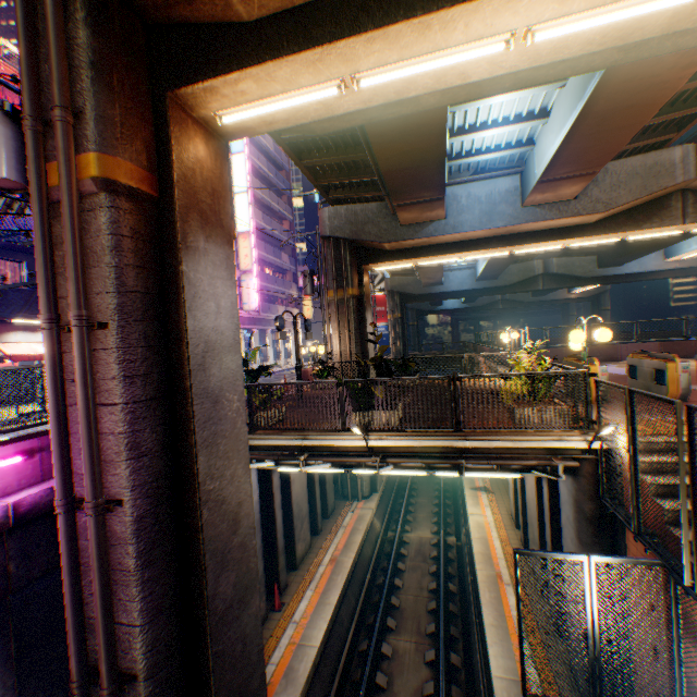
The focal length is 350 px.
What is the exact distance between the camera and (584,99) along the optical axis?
871cm

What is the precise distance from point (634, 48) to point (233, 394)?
30.7 ft

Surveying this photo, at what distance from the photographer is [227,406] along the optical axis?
6.39m

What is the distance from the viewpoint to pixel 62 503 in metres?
4.79

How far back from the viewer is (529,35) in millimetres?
4770

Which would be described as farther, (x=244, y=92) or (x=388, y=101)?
(x=388, y=101)

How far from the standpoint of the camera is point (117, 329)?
4930 mm

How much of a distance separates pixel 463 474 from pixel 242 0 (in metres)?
8.73

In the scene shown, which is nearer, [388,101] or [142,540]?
[142,540]

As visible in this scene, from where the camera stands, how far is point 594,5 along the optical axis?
4.48 m

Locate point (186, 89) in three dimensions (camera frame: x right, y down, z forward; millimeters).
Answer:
(-2518, -4027, 5426)

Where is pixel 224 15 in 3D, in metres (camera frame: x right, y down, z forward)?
(-1.78, -4.78, 5.01)

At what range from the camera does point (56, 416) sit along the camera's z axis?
15.7 ft

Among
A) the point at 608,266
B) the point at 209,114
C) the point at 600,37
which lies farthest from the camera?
the point at 608,266

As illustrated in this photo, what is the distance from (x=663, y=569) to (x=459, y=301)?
60229 mm

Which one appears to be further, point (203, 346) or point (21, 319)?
point (21, 319)

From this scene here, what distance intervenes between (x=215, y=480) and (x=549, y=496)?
28.2ft

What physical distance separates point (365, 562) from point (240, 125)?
15595 millimetres

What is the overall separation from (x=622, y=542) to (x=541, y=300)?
6007 centimetres

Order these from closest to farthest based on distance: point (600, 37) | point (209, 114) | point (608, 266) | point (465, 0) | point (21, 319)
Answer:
1. point (465, 0)
2. point (600, 37)
3. point (209, 114)
4. point (21, 319)
5. point (608, 266)

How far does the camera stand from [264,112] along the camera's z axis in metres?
5.89

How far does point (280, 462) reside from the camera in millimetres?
10852

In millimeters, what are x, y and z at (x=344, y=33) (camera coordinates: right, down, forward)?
(-52, -4273, 4723)
